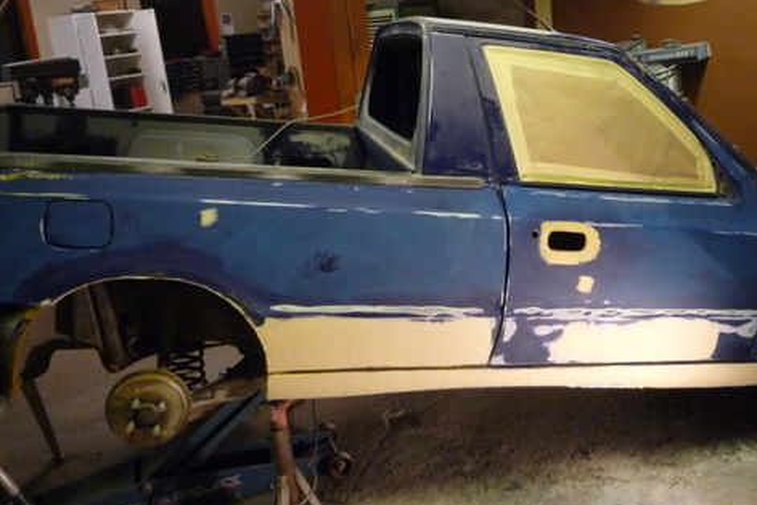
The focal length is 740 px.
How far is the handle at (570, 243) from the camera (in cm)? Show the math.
Opposite edges: (538, 243), (601, 243)
True span ≈ 19.8 cm
Apparent span = 601 − 538 = 63 px
Depth = focal length × true span / apparent span = 740 × 19.8 / 63 = 232.6 cm
